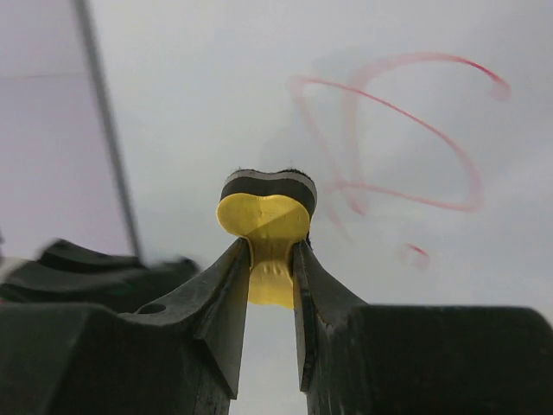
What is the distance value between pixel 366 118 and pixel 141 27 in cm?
11.8

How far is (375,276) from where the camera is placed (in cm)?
22.5

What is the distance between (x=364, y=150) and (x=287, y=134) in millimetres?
40

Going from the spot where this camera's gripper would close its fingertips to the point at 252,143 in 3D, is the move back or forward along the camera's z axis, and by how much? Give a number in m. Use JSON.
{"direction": "forward", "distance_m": 0.039}

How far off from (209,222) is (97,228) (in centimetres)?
57.7

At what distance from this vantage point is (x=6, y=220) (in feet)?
2.126

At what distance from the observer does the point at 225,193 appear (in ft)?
0.437

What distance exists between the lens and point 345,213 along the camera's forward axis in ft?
0.658

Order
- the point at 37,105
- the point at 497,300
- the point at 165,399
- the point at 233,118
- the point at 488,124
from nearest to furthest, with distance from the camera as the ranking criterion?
the point at 165,399
the point at 488,124
the point at 233,118
the point at 497,300
the point at 37,105

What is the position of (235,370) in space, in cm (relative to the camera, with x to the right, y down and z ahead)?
(-1.6, 5.3, 10.9)

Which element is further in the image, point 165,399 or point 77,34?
point 77,34

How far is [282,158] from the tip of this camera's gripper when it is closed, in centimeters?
6.0

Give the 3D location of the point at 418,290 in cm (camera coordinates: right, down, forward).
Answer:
(8.9, 5.5, 22.2)

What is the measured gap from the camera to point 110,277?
22.7 centimetres

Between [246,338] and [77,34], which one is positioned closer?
[246,338]

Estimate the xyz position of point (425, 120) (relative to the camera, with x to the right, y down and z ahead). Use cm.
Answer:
(6.4, -3.9, 15.3)

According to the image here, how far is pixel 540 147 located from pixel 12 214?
0.817m

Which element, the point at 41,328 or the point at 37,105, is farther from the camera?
the point at 37,105

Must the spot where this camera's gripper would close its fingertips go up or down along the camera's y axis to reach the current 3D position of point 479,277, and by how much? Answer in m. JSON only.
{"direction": "down", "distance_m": 0.025}

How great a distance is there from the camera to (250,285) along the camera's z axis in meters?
0.148

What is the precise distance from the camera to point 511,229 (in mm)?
175

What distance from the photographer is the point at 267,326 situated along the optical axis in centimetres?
24.3

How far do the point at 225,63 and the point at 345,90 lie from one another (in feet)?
0.195

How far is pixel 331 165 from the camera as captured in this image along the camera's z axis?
0.599ft

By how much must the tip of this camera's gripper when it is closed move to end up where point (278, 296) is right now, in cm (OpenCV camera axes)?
(0.3, 2.2, 0.1)

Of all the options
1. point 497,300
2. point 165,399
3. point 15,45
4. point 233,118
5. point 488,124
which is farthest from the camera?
point 15,45
